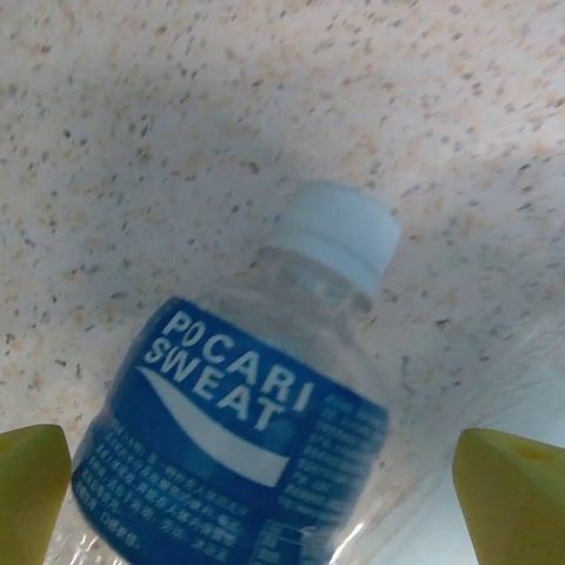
The displacement from the fingertips to the blue-labelled bottle located at (x=237, y=437) in the end-effector frame is 0.004 metres left, 0.011 metres up and 0.007 metres back.
For the TCP to aim directly at the white cap located at (x=339, y=231), the required in-plane correction is 0.018 metres right and 0.035 metres up.
In the gripper's forward direction, the gap from the tips to the white cap located at (x=339, y=231) measures 0.033 metres.
